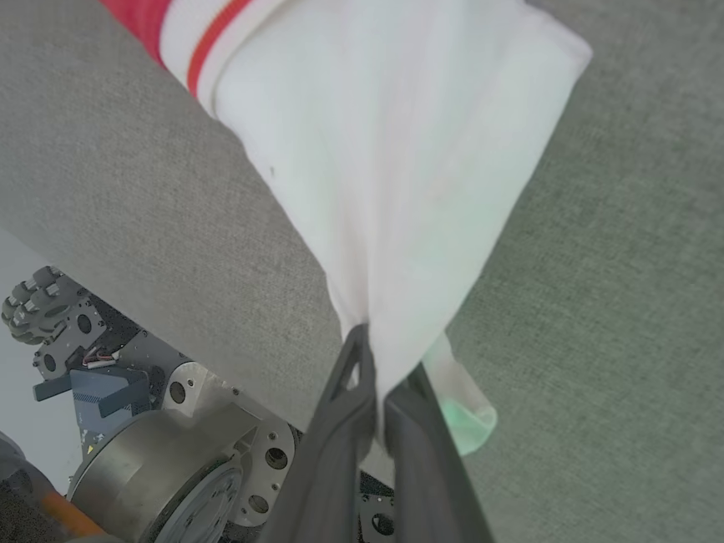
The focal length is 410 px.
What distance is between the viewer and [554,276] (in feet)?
0.369

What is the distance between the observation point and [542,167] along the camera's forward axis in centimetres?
10.6

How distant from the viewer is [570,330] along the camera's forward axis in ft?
0.378

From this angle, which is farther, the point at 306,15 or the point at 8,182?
the point at 8,182

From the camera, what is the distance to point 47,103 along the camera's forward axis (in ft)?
0.577

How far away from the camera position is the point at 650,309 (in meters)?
0.106

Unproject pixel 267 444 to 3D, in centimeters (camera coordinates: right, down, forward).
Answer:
(-10.3, 19.0, 45.4)

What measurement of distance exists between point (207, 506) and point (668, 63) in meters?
0.475

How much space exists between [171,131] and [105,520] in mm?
365

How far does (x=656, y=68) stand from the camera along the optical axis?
91mm

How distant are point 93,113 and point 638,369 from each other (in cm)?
21.3

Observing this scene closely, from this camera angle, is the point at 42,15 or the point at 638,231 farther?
the point at 42,15

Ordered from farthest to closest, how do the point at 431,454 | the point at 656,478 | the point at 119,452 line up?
the point at 119,452 > the point at 656,478 > the point at 431,454

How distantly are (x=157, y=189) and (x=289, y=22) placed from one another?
0.101 metres

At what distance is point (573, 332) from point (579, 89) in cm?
6.4

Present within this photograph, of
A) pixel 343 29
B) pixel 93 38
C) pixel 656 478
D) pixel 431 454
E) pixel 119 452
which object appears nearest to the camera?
pixel 431 454

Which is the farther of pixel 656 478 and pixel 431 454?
pixel 656 478

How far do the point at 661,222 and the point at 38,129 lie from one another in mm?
243

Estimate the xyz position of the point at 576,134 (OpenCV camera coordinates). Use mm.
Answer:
(53, -34, 101)

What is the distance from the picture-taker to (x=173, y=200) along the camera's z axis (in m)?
0.162

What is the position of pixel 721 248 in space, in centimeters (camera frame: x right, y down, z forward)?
(8.6, -0.5, 9.6)

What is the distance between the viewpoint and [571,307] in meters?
0.113

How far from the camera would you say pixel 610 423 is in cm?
11.8
